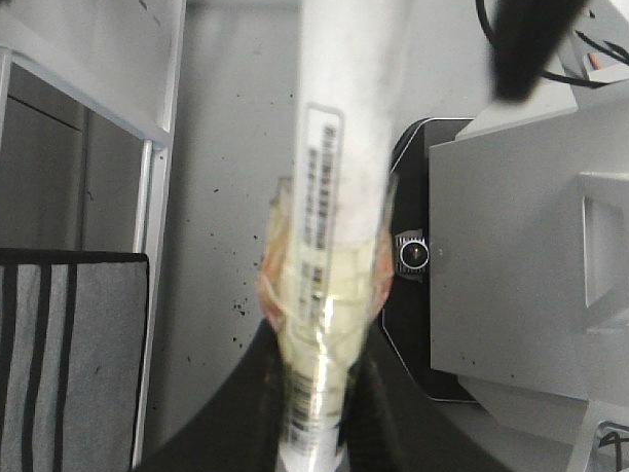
Along the viewing direction, how far away is the point at (x=328, y=236)? Use centimeters. Tell me briefly. Answer: About 7.7 centimetres.
How much further from the camera does the point at (x=400, y=351) appear to be than the point at (x=355, y=183)? Use centimeters. Tell me briefly. Answer: 86.4 centimetres.
From the camera's point of view, is the point at (x=537, y=284) more than 20 centimetres away? Answer: yep
Estimate the camera's range to the point at (x=400, y=11). Use centimeters. Tell me briefly. Answer: About 6.2 centimetres.
Which object lies further away from the lens, the point at (x=215, y=305) or the point at (x=8, y=274)? Answer in a sentence. Answer: The point at (x=215, y=305) is more distant.
From the point at (x=215, y=305), how far is the point at (x=537, y=284)? Use centimeters. Answer in a sentence. Answer: That's roughly 66.8 centimetres.
